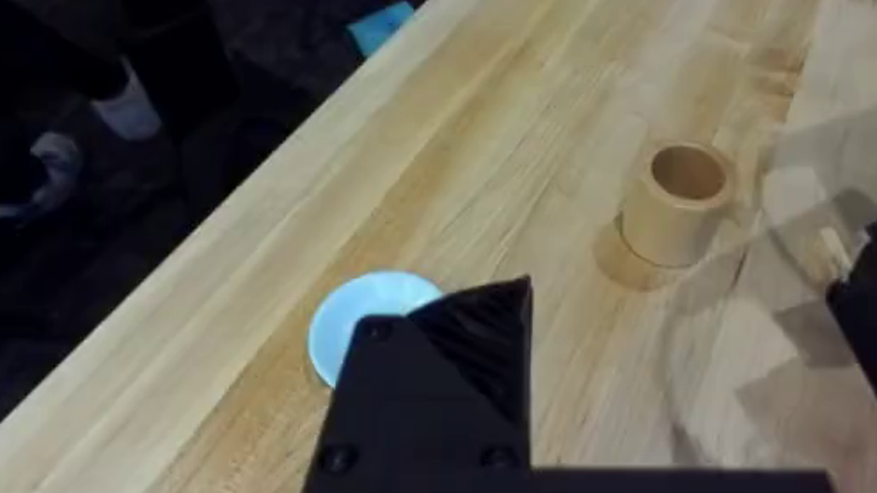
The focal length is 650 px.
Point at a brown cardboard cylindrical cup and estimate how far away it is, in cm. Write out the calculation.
Pixel: (677, 201)
Endpoints: (651, 262), (703, 145)
Apparent size = √((703 - 651)² + (262 - 145)²) = 128 px
Physical size ≈ 7.8 cm
Depth = focal length × physical size / apparent size = 650 × 7.8 / 128 = 39.6 cm
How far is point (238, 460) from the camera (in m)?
0.32
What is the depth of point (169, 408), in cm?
33.5
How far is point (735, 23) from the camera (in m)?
0.57
